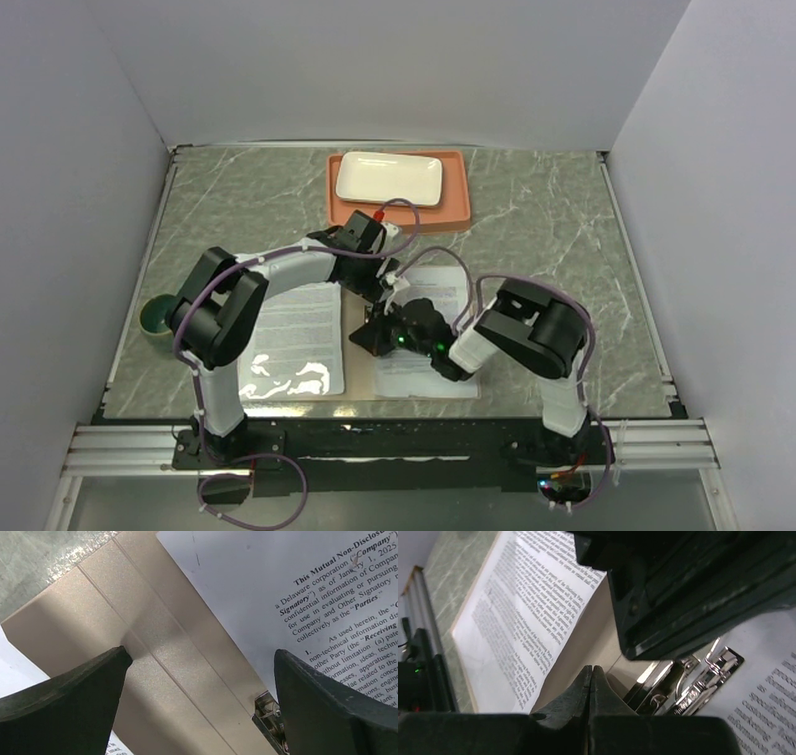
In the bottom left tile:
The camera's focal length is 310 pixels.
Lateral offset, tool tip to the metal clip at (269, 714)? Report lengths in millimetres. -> Just about 37 mm right.
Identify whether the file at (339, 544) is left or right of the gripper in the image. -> For the file at (339, 544), it's right.
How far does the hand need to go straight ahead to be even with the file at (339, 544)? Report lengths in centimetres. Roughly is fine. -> Still 3 cm.
